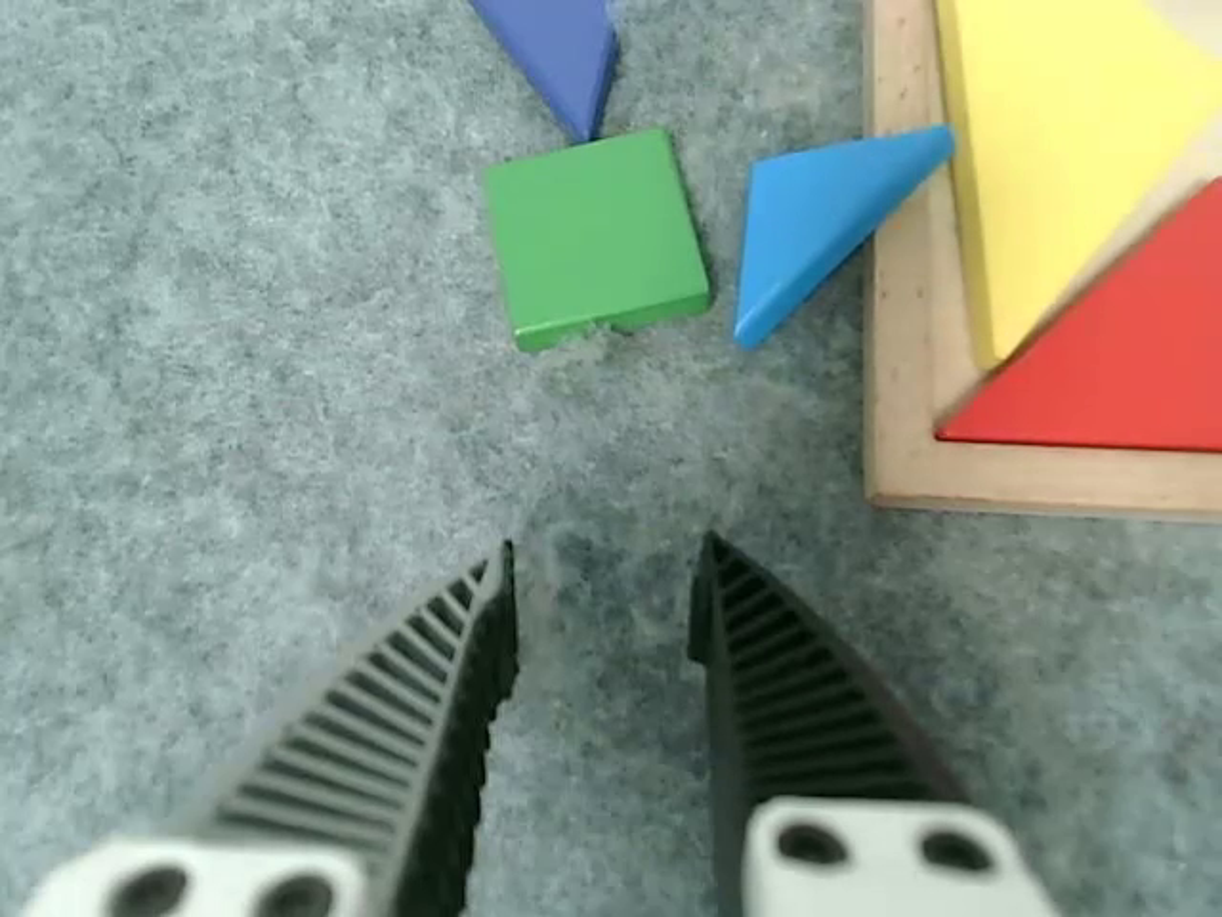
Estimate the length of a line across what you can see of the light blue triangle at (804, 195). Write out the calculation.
Physical size ~ 2.3 cm
Edge pixels: (768, 158), (854, 247)
Apparent size = sqrt((854 - 768)**2 + (247 - 158)**2) = 124 px
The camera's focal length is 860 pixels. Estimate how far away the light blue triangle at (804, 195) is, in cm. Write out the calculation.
Distance from the camera = focal length * physical size / apparent size = 860 * 2.3 / 124 = 16.0 cm
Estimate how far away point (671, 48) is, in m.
0.171
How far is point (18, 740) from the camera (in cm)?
15.5
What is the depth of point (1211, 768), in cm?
13.6
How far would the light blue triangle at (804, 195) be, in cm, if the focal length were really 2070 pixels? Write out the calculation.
Distance from the camera = focal length * physical size / apparent size = 2070 * 2.3 / 124 = 38.4 cm
